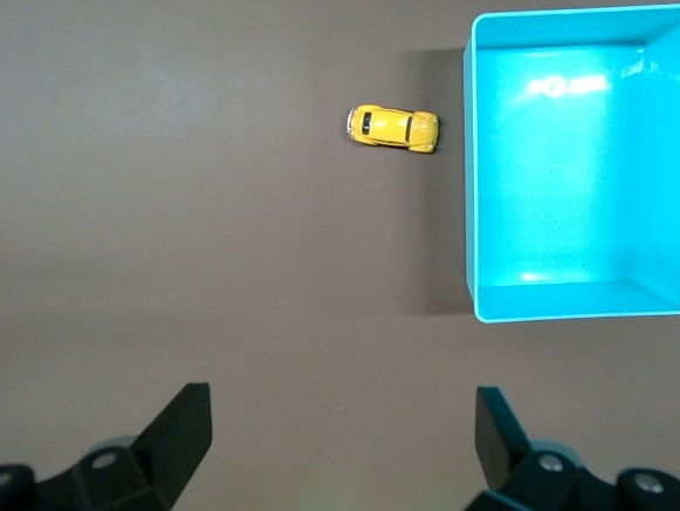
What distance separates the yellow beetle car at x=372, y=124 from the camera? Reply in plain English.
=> I'd estimate 53.4 cm.
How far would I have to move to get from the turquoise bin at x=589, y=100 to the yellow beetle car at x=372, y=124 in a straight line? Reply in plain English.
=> They're about 27.2 cm apart.
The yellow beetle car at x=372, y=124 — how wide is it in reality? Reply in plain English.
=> My estimate is 4.2 cm.
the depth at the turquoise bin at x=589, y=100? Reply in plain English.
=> 55.8 cm or so.
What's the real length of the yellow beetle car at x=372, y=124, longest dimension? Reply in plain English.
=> That's around 11.0 cm.
